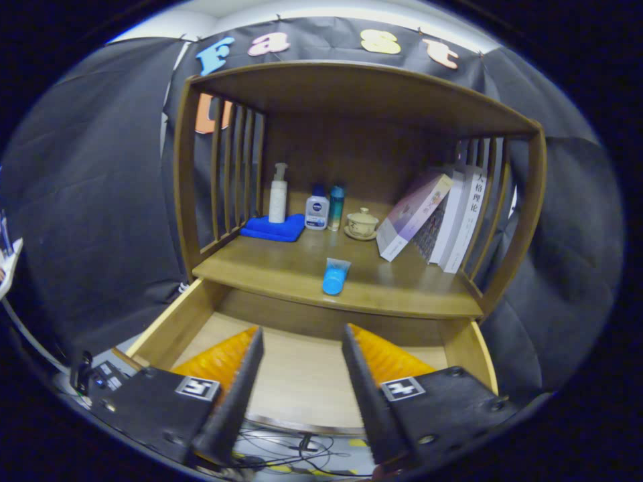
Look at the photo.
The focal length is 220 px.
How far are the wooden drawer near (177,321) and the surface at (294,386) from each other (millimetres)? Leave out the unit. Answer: 216
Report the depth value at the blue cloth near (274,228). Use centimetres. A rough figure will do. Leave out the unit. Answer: 49
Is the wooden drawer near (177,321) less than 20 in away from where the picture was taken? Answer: Yes
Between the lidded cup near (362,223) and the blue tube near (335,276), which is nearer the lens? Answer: blue tube
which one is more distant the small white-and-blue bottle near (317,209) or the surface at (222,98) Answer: small white-and-blue bottle near (317,209)
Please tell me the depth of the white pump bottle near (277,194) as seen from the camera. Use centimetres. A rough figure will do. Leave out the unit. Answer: 55
